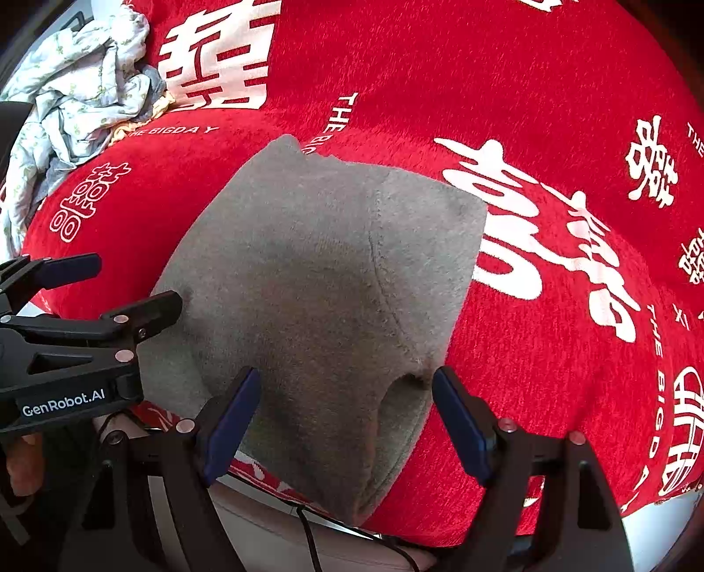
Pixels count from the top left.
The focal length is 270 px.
> How far is the surface at (202, 164) located from the surface at (379, 133) (inches)?
10.7 inches
> Need to know if the surface at (364, 483) is further from the camera than the surface at (326, 200).
no
> How far does the camera sit from the surface at (419, 71) (inches)?
11.7 inches
> please estimate depth for the surface at (379, 133)
Report lengths in inches.
14.6 inches
> How far back from the lens is the surface at (159, 297) (inches)?
4.4 inches
> Which has more distance from the camera: the surface at (202, 164) or the surface at (509, 235)?
the surface at (202, 164)
> distance the surface at (159, 297) and the surface at (326, 200)
Report lengths in inches.
5.2 inches
